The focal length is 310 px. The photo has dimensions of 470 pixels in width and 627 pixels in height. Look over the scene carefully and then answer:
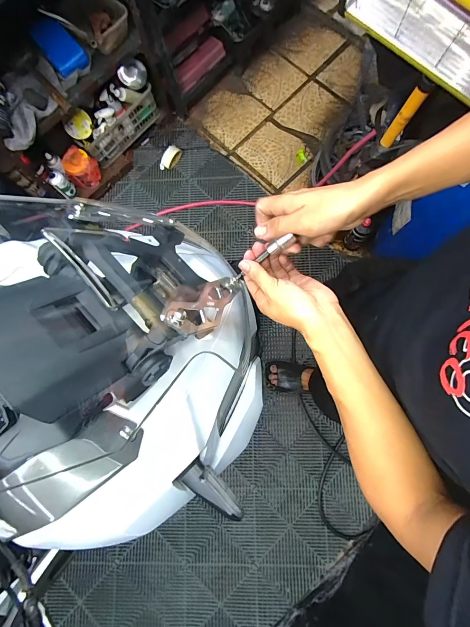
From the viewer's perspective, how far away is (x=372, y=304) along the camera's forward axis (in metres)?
0.487

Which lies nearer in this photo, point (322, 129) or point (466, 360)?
point (466, 360)

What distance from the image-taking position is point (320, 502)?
1.233 m

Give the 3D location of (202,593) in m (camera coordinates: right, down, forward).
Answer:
(-0.127, 1.075, 1.189)

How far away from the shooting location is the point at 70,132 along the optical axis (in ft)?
4.292

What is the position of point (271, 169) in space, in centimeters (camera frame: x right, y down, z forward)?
(17.7, -70.3, 150.6)

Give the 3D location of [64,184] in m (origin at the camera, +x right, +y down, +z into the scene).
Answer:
(-0.731, -0.553, 1.326)

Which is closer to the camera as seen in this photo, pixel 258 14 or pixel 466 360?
pixel 466 360

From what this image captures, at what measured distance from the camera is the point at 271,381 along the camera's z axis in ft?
4.183

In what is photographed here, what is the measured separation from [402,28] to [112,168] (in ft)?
4.322

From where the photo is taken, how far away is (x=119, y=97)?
1.298m

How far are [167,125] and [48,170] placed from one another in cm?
59.9

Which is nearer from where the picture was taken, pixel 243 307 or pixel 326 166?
pixel 243 307

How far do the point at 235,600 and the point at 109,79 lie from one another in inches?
82.49

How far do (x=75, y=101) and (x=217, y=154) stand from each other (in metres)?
0.632

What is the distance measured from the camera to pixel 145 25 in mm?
1157

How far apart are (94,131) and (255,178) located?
73.3cm

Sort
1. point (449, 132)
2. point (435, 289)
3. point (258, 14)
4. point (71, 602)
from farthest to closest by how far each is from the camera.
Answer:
1. point (258, 14)
2. point (71, 602)
3. point (449, 132)
4. point (435, 289)

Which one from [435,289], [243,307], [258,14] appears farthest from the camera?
[258,14]

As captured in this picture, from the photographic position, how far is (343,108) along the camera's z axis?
4.977 ft

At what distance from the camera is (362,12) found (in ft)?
1.741

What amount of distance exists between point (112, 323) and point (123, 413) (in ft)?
0.416

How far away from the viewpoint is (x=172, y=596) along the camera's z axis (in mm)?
1189
